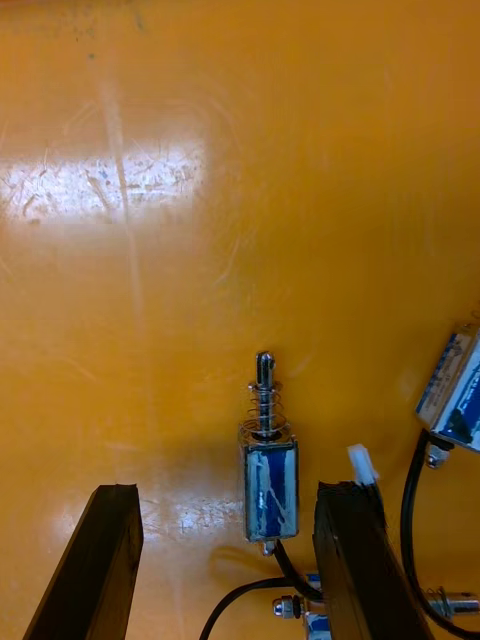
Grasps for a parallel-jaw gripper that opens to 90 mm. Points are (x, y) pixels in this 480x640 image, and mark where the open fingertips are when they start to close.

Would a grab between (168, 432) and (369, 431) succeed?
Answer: Yes

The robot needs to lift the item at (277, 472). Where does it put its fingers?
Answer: [[204, 437], [331, 429]]

